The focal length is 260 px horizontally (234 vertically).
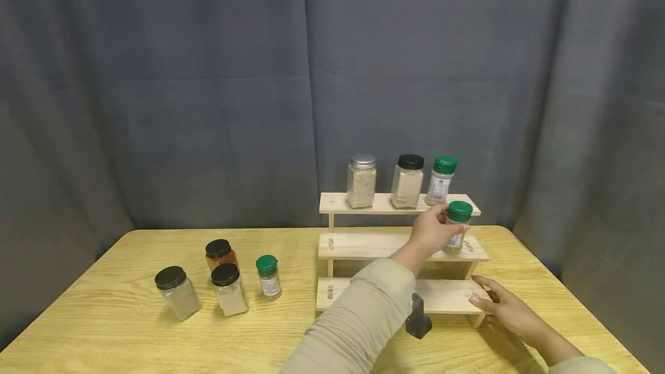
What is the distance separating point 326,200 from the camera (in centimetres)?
50.3

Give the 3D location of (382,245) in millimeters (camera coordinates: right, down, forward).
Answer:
(91, 114, 461)

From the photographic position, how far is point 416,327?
32.2 cm

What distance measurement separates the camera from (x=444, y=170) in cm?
44.7

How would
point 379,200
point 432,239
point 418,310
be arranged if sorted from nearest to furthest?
point 418,310 < point 432,239 < point 379,200

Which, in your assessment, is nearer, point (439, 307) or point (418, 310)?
point (418, 310)

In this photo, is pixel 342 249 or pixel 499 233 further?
pixel 499 233

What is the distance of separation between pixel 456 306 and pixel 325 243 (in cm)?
24.6

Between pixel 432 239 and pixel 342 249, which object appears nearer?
pixel 432 239

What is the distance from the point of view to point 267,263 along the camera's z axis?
17.98 inches

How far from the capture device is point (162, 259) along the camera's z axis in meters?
0.590

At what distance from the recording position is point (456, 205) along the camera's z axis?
424 mm

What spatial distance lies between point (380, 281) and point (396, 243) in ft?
0.550

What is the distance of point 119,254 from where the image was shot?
0.600m

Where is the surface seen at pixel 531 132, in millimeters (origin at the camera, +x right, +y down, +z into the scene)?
(427, -129, 554)

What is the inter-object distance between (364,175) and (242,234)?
39.4 centimetres

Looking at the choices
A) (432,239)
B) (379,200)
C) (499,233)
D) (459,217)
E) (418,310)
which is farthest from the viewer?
(499,233)

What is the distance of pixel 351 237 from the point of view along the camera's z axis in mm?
483

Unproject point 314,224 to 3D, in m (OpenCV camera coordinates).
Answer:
(-0.043, 0.104, 0.666)

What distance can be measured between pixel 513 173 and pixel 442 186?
0.988ft

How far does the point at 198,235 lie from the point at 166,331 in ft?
0.844

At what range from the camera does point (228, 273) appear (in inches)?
16.95

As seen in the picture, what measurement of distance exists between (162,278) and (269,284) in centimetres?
17.1
